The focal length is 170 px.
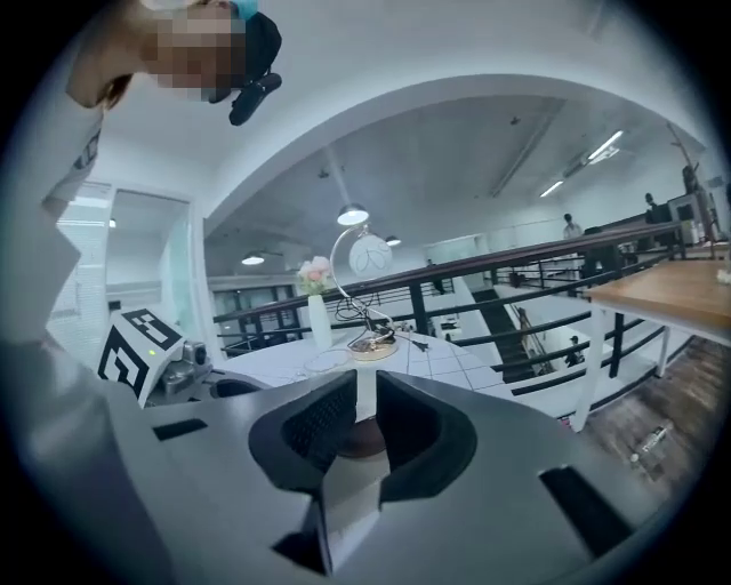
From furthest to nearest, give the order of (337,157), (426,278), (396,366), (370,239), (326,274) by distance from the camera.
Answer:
(337,157) > (426,278) > (326,274) > (370,239) > (396,366)

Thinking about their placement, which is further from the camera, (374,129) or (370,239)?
(374,129)

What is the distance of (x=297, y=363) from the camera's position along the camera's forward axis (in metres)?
0.516

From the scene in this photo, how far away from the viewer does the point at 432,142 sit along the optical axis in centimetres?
244.2

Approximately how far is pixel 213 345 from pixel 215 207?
148.9 centimetres

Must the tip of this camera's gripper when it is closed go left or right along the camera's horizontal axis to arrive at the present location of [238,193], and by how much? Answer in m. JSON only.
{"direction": "left", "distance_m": 1.258}

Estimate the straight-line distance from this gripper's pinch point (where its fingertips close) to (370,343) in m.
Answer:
0.436

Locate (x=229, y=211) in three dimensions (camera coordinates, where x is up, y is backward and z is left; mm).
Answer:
(882, -1570, 1560)

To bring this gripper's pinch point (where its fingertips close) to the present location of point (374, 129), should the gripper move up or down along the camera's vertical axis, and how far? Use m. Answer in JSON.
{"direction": "up", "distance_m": 2.499}

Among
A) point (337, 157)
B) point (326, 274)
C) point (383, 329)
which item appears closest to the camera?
point (383, 329)

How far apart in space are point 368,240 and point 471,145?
393.9cm

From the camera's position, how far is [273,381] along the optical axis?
0.408m

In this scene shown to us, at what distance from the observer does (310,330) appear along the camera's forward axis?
3.702 feet

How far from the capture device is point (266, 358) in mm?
616

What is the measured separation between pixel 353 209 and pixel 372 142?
49.11 inches

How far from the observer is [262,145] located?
3.770 ft

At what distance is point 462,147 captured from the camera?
101.18 inches

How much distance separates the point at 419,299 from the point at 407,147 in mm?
3167

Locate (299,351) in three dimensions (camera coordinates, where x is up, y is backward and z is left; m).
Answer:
(-0.253, -0.654, 0.267)

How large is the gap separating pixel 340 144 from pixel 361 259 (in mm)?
2912

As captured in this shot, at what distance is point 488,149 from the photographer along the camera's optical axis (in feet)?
8.268

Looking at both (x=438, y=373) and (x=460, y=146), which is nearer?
(x=438, y=373)

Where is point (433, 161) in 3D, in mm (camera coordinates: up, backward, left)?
(2662, -2987, -1415)

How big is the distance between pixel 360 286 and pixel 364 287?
0.095 ft

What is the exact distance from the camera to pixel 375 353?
0.463 meters

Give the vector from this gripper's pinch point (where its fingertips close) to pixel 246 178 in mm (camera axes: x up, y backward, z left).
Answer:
(1046, -1105, 1068)

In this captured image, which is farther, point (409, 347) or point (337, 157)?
point (337, 157)
